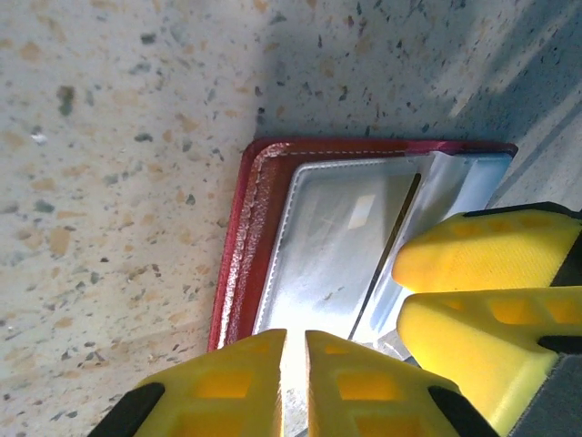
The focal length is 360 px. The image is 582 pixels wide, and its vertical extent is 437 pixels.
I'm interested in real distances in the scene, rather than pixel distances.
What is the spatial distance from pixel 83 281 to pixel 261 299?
0.04m

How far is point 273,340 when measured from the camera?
8.1 cm

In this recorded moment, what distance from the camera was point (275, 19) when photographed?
6.5 cm

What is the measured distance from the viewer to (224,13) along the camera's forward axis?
0.06 metres

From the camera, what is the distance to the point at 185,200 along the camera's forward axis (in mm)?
74

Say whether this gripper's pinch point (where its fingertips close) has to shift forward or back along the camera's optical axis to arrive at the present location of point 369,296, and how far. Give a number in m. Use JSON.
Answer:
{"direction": "forward", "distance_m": 0.048}

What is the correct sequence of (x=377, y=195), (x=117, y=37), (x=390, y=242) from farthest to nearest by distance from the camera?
(x=390, y=242)
(x=377, y=195)
(x=117, y=37)

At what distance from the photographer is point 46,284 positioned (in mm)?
64

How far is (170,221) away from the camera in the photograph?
74mm

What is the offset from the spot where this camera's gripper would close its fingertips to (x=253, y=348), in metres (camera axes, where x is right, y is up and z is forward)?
(-0.010, 0.006, -0.016)

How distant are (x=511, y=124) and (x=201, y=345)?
16.6cm

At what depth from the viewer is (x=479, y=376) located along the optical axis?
3.55 inches

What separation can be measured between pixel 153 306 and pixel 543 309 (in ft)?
0.32

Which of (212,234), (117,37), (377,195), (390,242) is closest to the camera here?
(117,37)

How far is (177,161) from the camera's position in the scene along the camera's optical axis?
0.222 ft

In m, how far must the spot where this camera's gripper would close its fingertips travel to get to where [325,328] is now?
0.04

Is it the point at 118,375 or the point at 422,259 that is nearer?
the point at 118,375

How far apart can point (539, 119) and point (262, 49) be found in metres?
0.19

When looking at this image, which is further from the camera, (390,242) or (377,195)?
(390,242)

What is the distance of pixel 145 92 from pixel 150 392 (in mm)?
51

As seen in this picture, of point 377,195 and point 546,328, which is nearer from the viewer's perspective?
point 546,328

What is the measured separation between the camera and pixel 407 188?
0.385 feet

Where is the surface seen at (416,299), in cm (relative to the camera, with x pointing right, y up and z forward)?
(3.8, -2.5, 10.6)

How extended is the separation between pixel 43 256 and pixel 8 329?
0.053ft

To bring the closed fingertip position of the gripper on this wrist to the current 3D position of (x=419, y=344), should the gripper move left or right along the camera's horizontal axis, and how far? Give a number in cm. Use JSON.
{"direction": "right", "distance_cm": 3.7}

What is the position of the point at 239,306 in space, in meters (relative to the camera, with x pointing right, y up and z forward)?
(-0.014, -0.023, 0.094)

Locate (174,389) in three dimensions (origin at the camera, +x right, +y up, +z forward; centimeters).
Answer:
(-2.0, -3.0, 6.2)
